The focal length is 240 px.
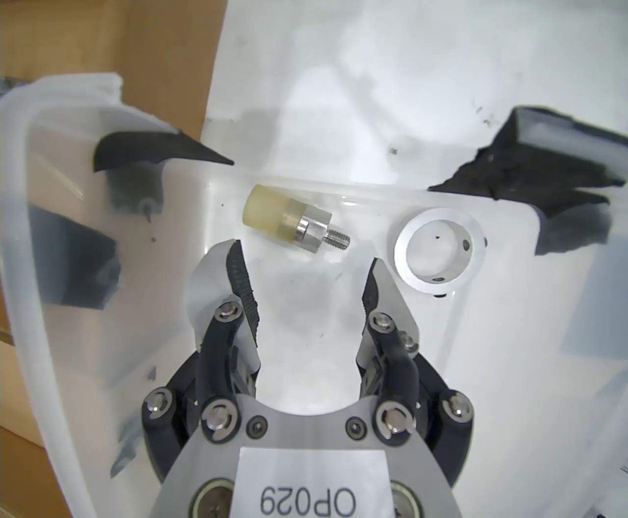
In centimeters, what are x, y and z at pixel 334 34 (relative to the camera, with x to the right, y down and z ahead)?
(1.7, -12.9, 12.5)

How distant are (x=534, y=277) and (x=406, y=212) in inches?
3.62

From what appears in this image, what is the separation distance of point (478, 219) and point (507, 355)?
9.7 centimetres

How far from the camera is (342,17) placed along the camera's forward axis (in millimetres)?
123

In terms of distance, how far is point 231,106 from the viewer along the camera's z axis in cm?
13.8

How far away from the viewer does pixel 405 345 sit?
83 millimetres

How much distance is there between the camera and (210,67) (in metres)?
0.131

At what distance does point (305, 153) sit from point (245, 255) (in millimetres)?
74

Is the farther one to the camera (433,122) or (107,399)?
(433,122)

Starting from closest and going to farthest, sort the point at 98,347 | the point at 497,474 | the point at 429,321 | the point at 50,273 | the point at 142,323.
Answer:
the point at 50,273 → the point at 98,347 → the point at 142,323 → the point at 429,321 → the point at 497,474

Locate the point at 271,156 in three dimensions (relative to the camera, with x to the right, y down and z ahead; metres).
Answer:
(-0.021, -0.065, 0.142)

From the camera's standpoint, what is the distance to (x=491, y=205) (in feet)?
0.441

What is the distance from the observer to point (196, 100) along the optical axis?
0.128 meters

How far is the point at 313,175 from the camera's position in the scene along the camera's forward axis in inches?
5.58

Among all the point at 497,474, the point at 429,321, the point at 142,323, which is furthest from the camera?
the point at 497,474

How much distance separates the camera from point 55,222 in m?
0.072

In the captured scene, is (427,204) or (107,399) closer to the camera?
(107,399)

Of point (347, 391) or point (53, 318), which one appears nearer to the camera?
point (53, 318)

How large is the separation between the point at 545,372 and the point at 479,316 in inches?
2.87

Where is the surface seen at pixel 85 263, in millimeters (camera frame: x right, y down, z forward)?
(-84, 0, 85)

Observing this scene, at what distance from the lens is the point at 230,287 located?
3.75 inches

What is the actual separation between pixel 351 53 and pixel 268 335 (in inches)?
7.15

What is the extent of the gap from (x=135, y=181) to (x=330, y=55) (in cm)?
12.4
